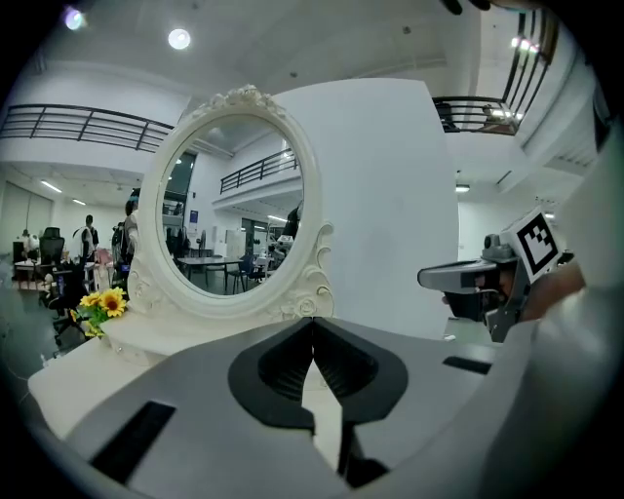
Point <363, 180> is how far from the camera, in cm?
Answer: 65.0 cm
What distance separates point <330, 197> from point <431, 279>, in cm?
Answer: 65.8 cm
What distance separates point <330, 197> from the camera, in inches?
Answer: 29.4 in
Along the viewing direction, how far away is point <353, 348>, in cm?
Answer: 6.0 cm
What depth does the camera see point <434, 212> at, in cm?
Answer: 48.1 cm
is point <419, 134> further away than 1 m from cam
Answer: no
